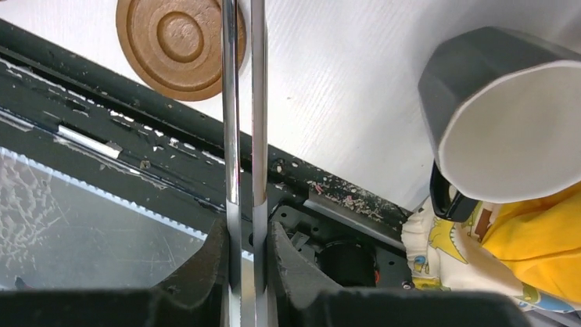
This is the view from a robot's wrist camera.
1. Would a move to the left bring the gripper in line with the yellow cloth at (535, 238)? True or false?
False
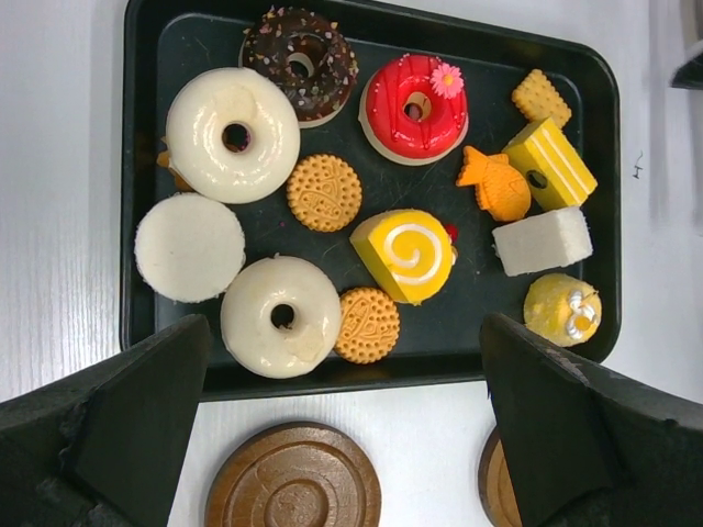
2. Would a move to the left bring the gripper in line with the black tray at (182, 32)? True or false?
True
